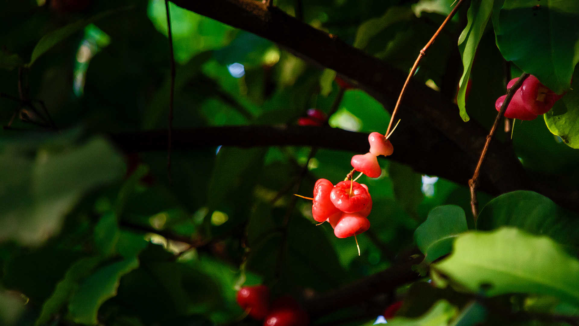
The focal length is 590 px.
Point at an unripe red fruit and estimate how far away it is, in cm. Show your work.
Pixel: (324, 202)
Opposite edges: (321, 178), (325, 220)
Apparent span = sqrt((325 - 321)**2 + (220 - 178)**2) = 42 px
Actual span ~ 3.4 cm
Distance from the camera = focal length * actual span / apparent span = 590 * 3.4 / 42 = 47.8 cm
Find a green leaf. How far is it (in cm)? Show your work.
Pixel: (67, 32)
Opposite edges: (26, 65), (132, 7)
Apparent span = sqrt((132 - 26)**2 + (65 - 7)**2) = 121 px
Actual span ~ 12.2 cm
Distance from the camera = focal length * actual span / apparent span = 590 * 12.2 / 121 = 59.5 cm
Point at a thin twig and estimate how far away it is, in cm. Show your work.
Pixel: (488, 142)
Opposite edges: (474, 221), (525, 72)
Apparent span = sqrt((525 - 474)**2 + (221 - 72)**2) = 157 px
Actual span ~ 12.2 cm
Distance from the camera = focal length * actual span / apparent span = 590 * 12.2 / 157 = 45.8 cm
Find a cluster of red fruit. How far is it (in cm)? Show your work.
Pixel: (528, 100)
Opposite edges: (495, 108), (562, 95)
Apparent span = sqrt((562 - 495)**2 + (108 - 95)**2) = 68 px
Actual span ~ 5.3 cm
Distance from the camera = focal length * actual span / apparent span = 590 * 5.3 / 68 = 46.0 cm
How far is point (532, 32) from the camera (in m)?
0.426
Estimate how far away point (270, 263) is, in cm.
83.8
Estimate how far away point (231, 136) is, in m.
0.613
